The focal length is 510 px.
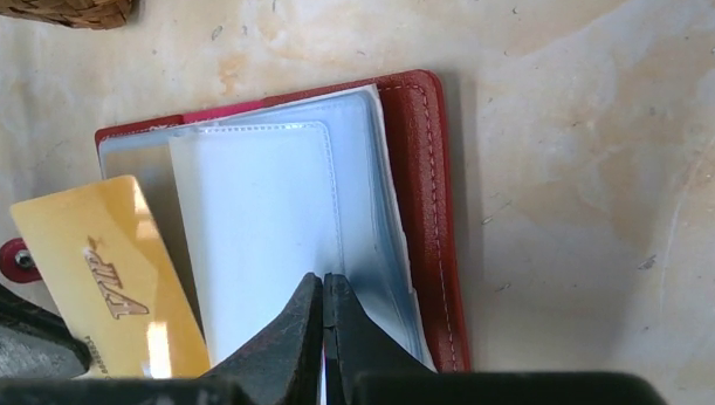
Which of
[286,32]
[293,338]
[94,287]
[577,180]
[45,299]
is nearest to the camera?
[293,338]

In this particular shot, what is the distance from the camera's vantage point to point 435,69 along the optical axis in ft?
0.43

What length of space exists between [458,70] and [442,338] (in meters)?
0.07

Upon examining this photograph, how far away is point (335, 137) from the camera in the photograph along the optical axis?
13.9 cm

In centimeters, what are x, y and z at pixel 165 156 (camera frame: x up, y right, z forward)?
(1.7, -7.0, 18.2)

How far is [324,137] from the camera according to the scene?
14.1cm

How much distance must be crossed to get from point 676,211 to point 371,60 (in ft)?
0.27

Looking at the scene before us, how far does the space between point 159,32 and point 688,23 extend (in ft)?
0.54

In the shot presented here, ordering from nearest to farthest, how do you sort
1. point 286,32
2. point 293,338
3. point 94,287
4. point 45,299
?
point 293,338 → point 286,32 → point 94,287 → point 45,299

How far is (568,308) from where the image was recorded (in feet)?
0.40

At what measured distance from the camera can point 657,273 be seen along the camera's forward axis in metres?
0.11

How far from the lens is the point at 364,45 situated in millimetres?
140

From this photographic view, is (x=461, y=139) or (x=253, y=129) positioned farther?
(x=253, y=129)

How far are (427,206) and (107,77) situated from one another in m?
0.15

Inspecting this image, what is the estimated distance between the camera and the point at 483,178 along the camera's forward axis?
0.421 feet

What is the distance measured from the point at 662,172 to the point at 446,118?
0.05 m

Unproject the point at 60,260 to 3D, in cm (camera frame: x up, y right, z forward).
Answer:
(-2.1, -10.7, 17.7)

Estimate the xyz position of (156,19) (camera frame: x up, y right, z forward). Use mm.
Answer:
(68, -75, 185)

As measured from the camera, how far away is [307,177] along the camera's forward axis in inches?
5.77

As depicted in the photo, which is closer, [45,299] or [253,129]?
[253,129]

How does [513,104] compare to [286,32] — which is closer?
[513,104]

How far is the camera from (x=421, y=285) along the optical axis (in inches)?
5.37

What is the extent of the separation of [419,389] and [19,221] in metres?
0.19
